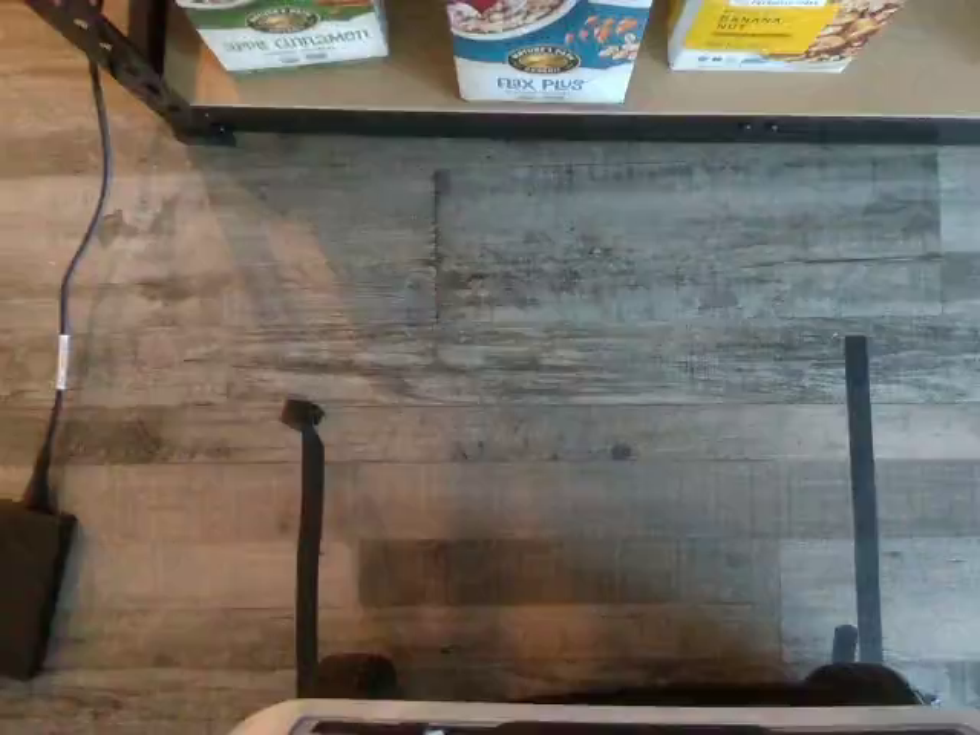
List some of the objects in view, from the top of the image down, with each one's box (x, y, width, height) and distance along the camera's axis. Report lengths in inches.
1. blue cereal box: [447, 0, 205, 104]; 24.2 in
2. black power adapter: [0, 63, 112, 617]; 30.4 in

